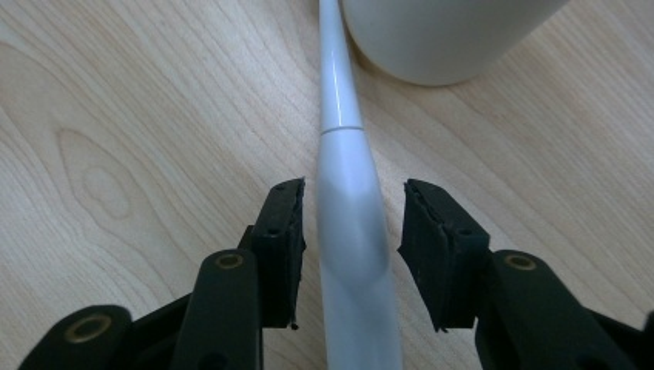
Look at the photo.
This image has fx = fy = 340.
[request] Camera-to-white toothbrush located at (347, 193) range? A rough figure will do. Tell me briefly.
[reply] 10 centimeters from the camera.
[request] Range to the spot at pixel (25, 97)? A rough figure will do. Answer in a sentence.
[reply] Its depth is about 13 centimeters.
[request] Tell me how far into the scene the spot at pixel (286, 60) sits, measured from the camera. A rough figure will do. Answer in a sentence.
[reply] The spot at pixel (286, 60) sits about 14 centimeters away.
[request] The spot at pixel (633, 19) — depth? A rough figure will do. Tell me briefly.
[reply] 14 centimeters from the camera.
[request] Find which of the spot at pixel (478, 287) and the spot at pixel (119, 302) lies farther from the camera. Answer in a sentence.
[reply] The spot at pixel (119, 302), it's more distant.
[request] Say the depth of the spot at pixel (235, 31). A rough figure will do. Tell me briefly.
[reply] About 14 centimeters.
[request] If I'm looking through this camera, how far away is the spot at pixel (611, 225)? A rough figure will do. Answer in a sentence.
[reply] The depth is 13 centimeters.
